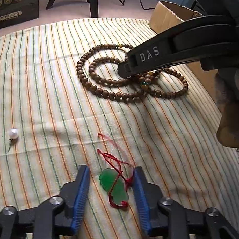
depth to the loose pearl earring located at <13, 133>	11.2 centimetres
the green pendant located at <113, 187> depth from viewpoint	11.6 centimetres
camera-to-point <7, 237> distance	3.9 centimetres
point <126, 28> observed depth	25.9 centimetres
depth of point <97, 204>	10.7 centimetres
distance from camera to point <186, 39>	7.0 centimetres
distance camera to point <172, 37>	7.7 centimetres
